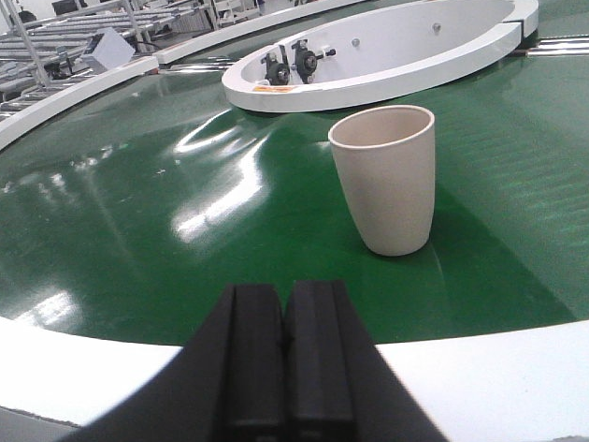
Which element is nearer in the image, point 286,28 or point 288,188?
point 288,188

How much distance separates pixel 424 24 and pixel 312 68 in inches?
11.37

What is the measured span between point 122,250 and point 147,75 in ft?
3.268

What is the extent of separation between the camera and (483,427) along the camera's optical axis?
0.208 m

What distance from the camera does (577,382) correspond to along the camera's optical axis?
216 mm

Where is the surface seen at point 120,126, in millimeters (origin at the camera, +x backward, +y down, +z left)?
(-905, -187, 346)

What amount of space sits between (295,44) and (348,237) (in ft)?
2.712

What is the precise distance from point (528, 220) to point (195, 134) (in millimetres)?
538

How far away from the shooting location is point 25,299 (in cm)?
44.5

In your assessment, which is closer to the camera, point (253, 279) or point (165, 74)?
point (253, 279)

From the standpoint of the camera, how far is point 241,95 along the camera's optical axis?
2.604 ft

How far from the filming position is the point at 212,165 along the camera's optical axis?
628 millimetres

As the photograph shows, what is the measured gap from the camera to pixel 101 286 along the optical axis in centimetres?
43.4

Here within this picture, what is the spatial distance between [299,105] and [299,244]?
358 millimetres

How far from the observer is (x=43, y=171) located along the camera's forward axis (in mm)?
775

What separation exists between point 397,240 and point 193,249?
20.0cm

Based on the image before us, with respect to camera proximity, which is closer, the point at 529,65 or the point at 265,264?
the point at 265,264

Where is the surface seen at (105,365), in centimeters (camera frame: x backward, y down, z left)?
(-28.5, 8.8, 11.5)

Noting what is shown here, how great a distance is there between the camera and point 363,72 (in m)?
1.195

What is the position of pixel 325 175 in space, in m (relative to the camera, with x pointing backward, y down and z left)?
(-0.522, -0.051, -0.036)

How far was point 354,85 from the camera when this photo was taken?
0.665 meters

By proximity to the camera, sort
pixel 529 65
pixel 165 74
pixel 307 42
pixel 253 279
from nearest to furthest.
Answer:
pixel 253 279 → pixel 529 65 → pixel 307 42 → pixel 165 74

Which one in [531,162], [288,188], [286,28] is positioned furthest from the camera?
[286,28]
